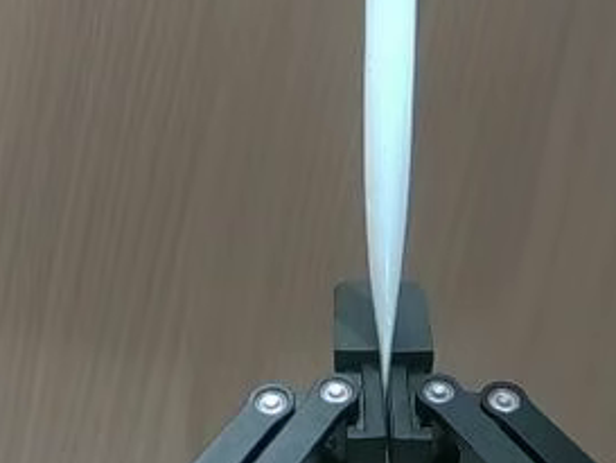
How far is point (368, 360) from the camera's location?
145 millimetres

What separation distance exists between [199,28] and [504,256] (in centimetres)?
25.3

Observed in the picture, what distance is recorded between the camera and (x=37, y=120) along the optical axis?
0.31 metres

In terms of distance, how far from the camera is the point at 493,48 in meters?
0.46

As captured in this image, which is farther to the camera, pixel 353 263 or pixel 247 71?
pixel 353 263

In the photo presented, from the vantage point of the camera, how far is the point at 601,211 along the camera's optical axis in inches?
22.76

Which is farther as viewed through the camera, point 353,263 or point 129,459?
point 353,263

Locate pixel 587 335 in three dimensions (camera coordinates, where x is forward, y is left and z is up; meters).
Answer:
(0.609, -0.190, -0.070)

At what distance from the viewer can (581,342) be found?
607mm

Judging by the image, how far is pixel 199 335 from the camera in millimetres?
379

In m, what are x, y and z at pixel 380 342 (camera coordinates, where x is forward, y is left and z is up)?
(0.144, -0.012, -0.017)

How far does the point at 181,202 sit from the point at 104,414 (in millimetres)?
87

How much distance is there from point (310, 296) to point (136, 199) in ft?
0.35

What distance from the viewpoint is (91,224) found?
0.33 meters

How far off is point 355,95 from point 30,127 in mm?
152

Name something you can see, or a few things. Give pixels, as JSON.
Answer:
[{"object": "straw", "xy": [391, 129]}]

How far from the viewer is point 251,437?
126 mm

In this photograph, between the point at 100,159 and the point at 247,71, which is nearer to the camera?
the point at 100,159
